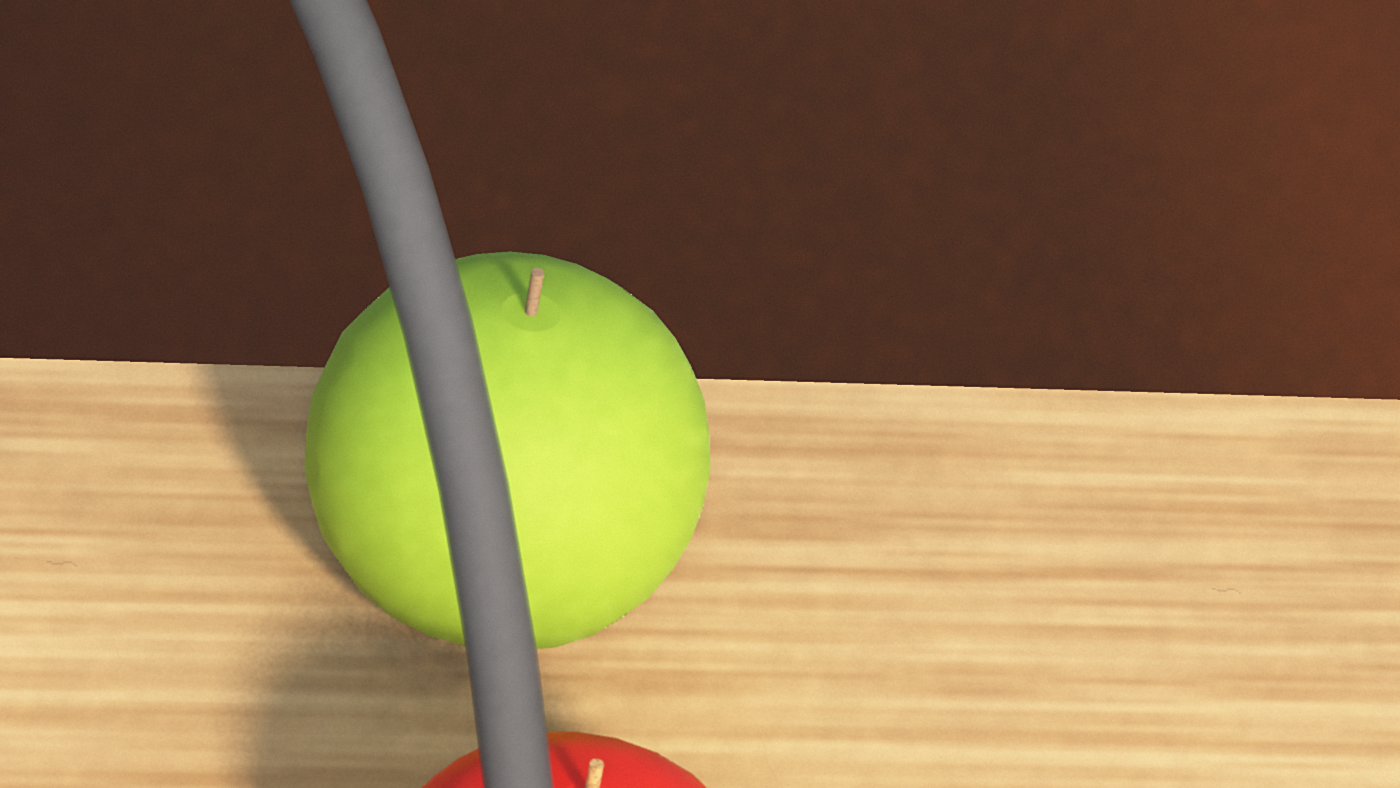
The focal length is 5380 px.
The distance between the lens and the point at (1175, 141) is 8.1 ft.
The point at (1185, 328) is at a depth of 7.8 ft.
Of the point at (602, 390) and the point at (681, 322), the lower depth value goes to the point at (602, 390).
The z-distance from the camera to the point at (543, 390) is 3.4 ft.
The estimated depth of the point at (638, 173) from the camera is 7.8 ft.
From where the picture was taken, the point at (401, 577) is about 3.4 ft away.
